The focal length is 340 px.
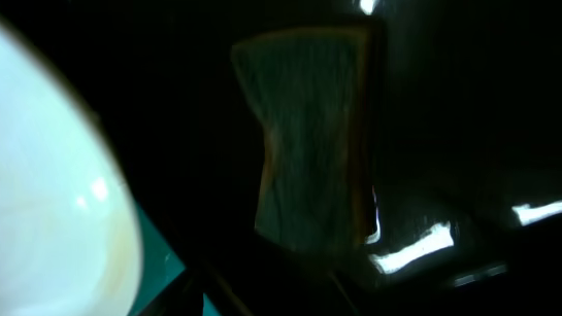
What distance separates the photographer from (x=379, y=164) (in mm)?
152

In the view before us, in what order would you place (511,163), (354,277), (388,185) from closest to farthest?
(511,163), (388,185), (354,277)

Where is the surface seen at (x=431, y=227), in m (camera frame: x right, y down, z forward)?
(0.068, 0.032, 0.154)

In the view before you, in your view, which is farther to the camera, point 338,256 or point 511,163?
point 338,256

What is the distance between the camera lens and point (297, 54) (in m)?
0.146

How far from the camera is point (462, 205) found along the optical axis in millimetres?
145

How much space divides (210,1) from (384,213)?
0.128 metres

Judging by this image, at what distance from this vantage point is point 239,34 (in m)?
0.155

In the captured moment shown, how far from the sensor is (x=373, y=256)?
0.556ft

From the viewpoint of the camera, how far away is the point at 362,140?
5.87 inches

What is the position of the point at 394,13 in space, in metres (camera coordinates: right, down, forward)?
(0.043, -0.055, 0.130)

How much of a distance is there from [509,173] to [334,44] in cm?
8.6

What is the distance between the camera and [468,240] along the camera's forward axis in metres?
0.149

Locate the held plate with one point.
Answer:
[19,216]

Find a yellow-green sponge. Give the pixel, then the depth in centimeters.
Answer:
[311,134], 15.3 centimeters

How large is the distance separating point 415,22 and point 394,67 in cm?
1.8

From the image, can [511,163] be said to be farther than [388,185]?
No

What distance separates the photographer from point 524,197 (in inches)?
5.35

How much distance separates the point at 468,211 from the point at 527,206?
2.0 cm
